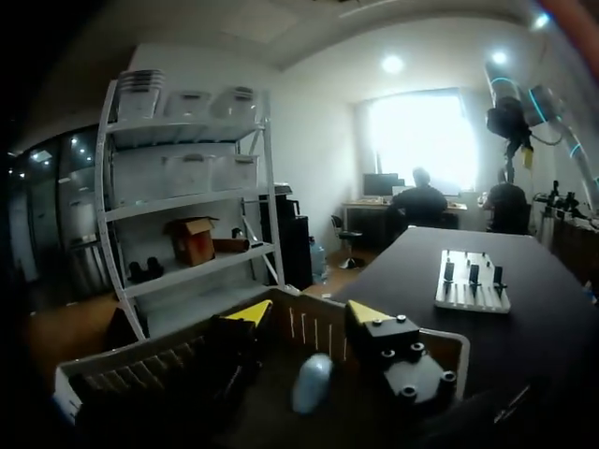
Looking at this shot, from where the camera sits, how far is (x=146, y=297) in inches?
43.53

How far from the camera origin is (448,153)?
86.50 inches

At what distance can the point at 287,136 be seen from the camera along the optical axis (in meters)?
2.084

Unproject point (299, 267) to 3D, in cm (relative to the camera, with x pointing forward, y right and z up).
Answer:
(181.1, -7.8, -36.4)

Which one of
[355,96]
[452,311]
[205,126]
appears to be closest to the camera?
[452,311]

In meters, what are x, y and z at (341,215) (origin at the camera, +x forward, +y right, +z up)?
(2.910, 0.489, 0.198)

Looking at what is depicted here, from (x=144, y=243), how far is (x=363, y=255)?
252.2cm

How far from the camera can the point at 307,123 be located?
228.0 centimetres

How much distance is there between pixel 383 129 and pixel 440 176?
1.310 metres

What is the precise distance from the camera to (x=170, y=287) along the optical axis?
1279 millimetres

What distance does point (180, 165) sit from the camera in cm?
90.4

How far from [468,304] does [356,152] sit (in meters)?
3.263

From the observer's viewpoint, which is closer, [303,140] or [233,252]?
[233,252]

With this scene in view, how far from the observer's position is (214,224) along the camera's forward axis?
5.033 ft

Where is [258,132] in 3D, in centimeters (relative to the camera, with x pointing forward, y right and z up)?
(134.0, -37.7, 73.5)

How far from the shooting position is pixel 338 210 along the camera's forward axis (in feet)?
9.377

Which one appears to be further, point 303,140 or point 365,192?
point 365,192

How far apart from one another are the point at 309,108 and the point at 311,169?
88.3cm

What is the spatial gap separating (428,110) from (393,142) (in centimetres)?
83.6

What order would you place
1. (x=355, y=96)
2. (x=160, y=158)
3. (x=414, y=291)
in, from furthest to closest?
1. (x=355, y=96)
2. (x=160, y=158)
3. (x=414, y=291)

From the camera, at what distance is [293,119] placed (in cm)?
211.8

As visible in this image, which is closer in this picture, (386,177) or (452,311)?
(452,311)

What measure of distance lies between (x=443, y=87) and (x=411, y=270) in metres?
3.175
